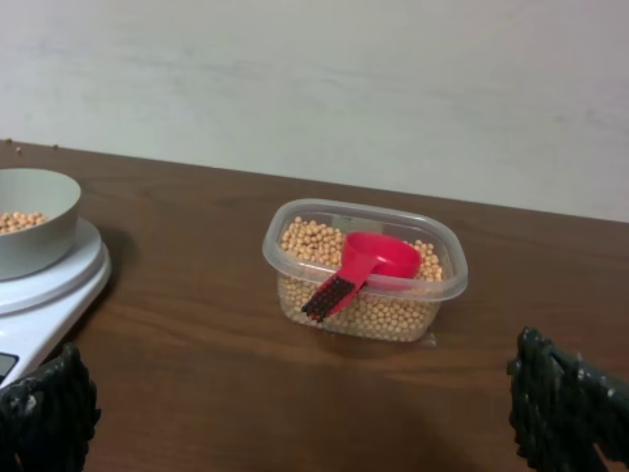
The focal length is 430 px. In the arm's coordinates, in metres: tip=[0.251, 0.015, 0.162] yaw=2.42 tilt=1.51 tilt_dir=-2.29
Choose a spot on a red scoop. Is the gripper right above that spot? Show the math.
Red scoop: pixel (376, 253)
Where the gripper would land: below the picture
Error right in the picture ≈ 0.073 m
Error up in the picture ≈ 0.228 m
Picture right, in the arm's axes = (cos(yaw), sin(yaw)) = (cos(2.42), sin(2.42)) = (-0.751, 0.661)
Picture up, in the arm's axes = (-sin(yaw), cos(yaw)) = (-0.661, -0.751)
Move = error right × picture right + error up × picture up = 0.073 × (-0.751, 0.661) + 0.228 × (-0.661, -0.751) = (-0.206, -0.123) m
New position = tip + move = (0.251, 0.015) + (-0.206, -0.123) = (0.045, -0.108) m
Length of the move = √((-0.206)² + (-0.123)²) = 0.240 m
Lined up (within 0.02 m)? 0.240 ≥ 0.02, so no
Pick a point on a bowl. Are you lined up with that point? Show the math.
Bowl: pixel (3, 256)
Where the gripper would land: below the picture
Error right in the picture ≈ -0.197 m
Error up in the picture ≈ 0.183 m
Picture right, in the arm's axes = (cos(yaw), sin(yaw)) = (cos(2.42), sin(2.42)) = (-0.751, 0.661)
Picture up, in the arm's axes = (-sin(yaw), cos(yaw)) = (-0.661, -0.751)
Move = error right × picture right + error up × picture up = -0.197 × (-0.751, 0.661) + 0.183 × (-0.661, -0.751) = (0.027, -0.268) m
New position = tip + move = (0.251, 0.015) + (0.027, -0.268) = (0.278, -0.253) m
Length of the move = √(0.027² + (-0.268)²) = 0.269 m
Lined up (within 0.02 m)? 0.269 ≥ 0.02, so no
